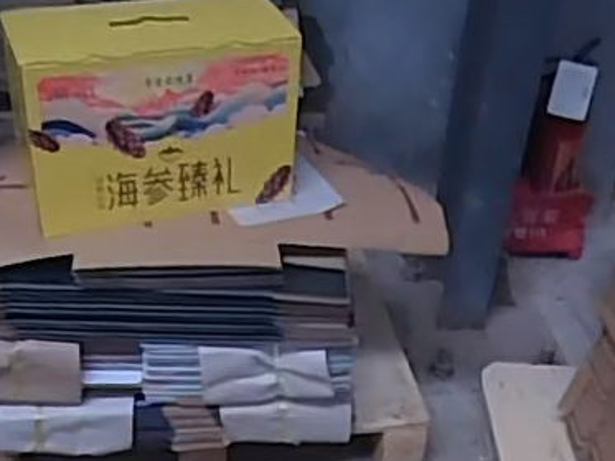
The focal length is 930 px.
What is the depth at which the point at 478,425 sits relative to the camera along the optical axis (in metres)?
1.862

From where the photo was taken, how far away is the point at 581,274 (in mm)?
2554

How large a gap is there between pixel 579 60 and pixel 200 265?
134.5 centimetres

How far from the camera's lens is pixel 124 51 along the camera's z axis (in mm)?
1298

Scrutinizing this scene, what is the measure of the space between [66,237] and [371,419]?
637 millimetres

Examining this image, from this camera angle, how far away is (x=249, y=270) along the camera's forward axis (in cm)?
134.9

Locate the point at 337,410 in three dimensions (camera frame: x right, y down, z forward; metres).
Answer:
(0.049, 0.301, 1.535)

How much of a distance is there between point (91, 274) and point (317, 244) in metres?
0.347

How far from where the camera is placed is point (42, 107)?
125.8cm

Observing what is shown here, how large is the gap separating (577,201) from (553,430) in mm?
879

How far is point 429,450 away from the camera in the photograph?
5.829 ft

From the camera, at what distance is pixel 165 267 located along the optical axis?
131.9cm

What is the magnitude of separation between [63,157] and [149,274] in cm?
20.3

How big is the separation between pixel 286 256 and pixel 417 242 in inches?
9.20

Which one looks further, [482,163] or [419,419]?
[482,163]

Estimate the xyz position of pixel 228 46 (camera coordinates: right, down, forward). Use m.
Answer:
(-0.112, -0.255, 1.334)

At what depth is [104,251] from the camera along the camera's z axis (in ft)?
4.325

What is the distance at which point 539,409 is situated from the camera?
1.747 m

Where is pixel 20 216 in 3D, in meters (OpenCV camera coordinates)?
(-0.435, -0.020, 1.405)
